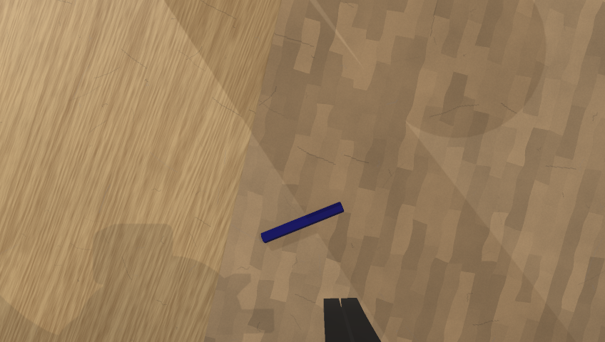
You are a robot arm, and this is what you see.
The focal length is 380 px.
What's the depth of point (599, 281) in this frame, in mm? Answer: About 241mm.
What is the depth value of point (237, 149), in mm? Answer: Depth: 241mm.
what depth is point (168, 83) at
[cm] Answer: Maybe 23.8cm.
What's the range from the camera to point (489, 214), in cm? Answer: Roughly 23.9cm.
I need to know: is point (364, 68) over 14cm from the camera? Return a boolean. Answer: true
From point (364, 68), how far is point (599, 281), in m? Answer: About 0.203m apart.
